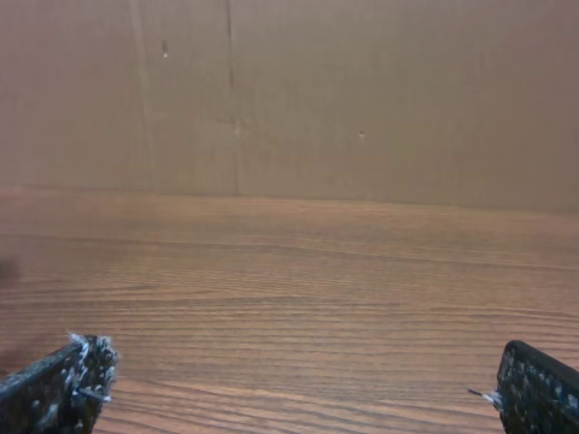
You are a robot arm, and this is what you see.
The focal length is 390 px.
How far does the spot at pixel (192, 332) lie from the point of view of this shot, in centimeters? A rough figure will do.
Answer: About 37 centimeters
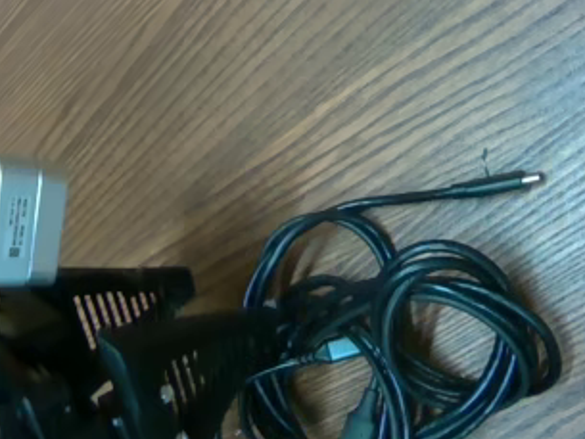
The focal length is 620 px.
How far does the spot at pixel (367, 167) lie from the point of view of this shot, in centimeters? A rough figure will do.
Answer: About 29 centimeters
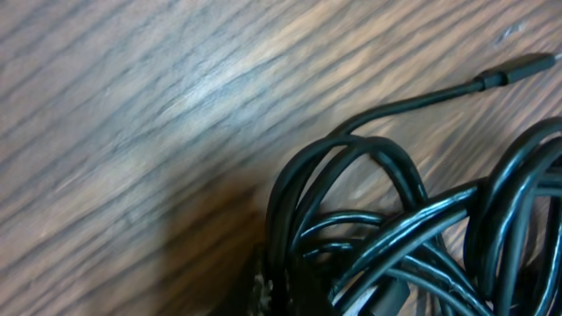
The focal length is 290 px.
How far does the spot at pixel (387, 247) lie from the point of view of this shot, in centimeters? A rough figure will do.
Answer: About 10 centimeters
